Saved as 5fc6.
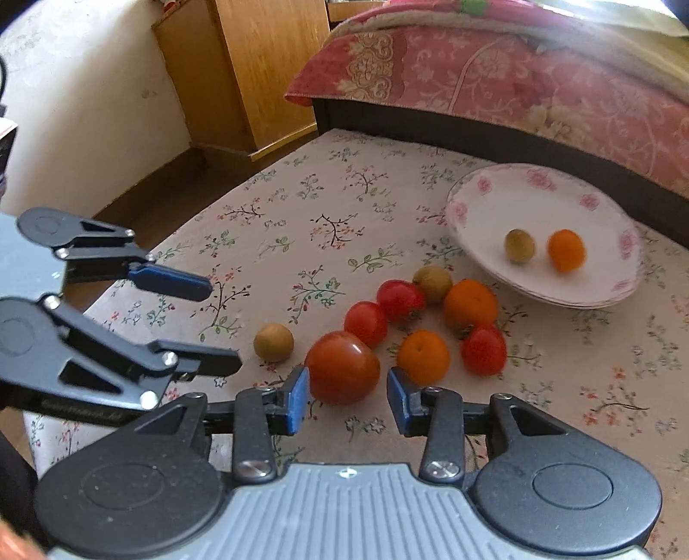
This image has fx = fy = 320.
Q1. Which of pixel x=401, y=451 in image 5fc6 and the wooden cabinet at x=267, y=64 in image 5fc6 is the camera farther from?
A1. the wooden cabinet at x=267, y=64 in image 5fc6

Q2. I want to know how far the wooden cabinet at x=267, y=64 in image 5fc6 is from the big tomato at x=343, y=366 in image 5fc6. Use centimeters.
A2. around 83.2 cm

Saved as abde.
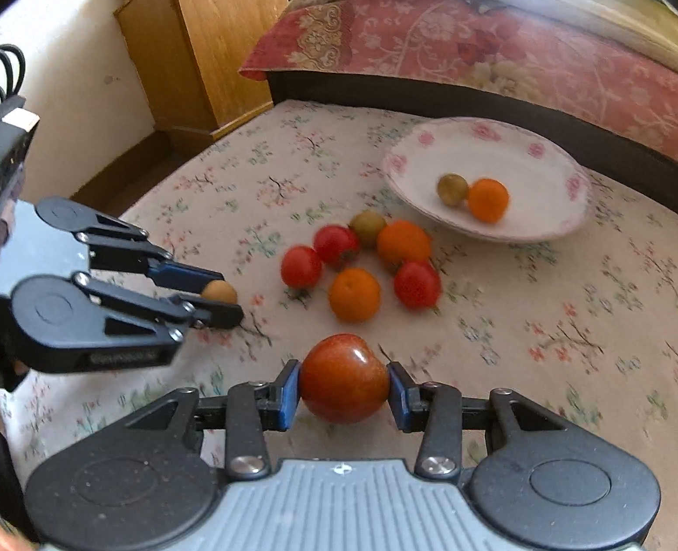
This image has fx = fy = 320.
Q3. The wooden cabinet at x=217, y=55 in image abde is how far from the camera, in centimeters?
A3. around 65.4 cm

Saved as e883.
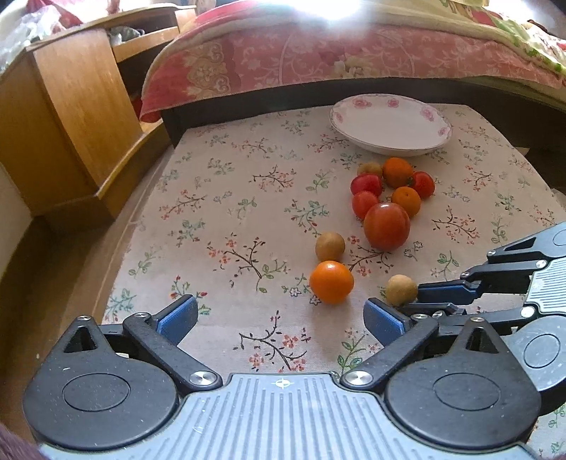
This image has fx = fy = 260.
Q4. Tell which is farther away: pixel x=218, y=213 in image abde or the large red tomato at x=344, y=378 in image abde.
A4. pixel x=218, y=213 in image abde

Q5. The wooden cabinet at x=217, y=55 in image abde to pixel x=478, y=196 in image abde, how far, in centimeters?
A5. around 78.8 cm

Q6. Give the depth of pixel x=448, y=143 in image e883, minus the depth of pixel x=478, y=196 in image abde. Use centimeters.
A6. 10.8 cm

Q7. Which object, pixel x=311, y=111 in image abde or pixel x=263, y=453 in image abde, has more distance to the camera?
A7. pixel x=311, y=111 in image abde

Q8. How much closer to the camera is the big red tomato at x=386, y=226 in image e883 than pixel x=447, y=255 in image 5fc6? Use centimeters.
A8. 4.4 cm

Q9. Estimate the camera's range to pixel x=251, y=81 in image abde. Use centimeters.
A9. around 77.4 cm

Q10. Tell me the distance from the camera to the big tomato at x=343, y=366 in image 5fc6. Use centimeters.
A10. around 14.2 cm

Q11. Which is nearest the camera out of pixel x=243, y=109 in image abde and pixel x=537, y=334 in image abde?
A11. pixel x=537, y=334 in image abde

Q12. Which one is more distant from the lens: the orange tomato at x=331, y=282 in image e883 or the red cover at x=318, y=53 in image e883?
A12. the red cover

